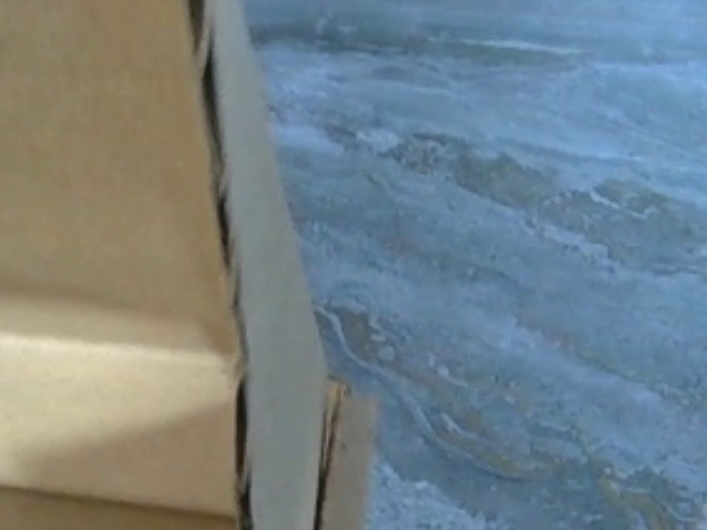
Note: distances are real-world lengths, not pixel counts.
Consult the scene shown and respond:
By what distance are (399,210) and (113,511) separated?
5.95 inches

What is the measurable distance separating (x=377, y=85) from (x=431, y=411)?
175mm

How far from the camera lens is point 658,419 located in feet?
0.878

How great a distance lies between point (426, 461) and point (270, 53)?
225 mm

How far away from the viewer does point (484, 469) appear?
25.2cm

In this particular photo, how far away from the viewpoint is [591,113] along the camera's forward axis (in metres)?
0.389

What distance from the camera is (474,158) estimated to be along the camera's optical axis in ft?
1.195

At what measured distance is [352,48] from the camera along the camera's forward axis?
1.399 ft

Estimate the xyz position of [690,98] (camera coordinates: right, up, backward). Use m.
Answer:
(0.129, 0.063, -0.399)

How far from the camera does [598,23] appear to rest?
1.463 feet

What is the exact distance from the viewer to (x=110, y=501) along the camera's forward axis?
0.235 meters

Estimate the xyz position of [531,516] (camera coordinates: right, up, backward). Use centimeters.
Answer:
(4.4, -6.3, -24.1)

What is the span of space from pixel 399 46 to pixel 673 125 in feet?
0.384

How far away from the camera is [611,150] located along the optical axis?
370mm

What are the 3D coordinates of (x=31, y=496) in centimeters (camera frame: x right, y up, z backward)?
(-8.2, -5.9, -23.7)

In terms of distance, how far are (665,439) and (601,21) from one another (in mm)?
240

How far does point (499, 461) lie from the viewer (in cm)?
25.5
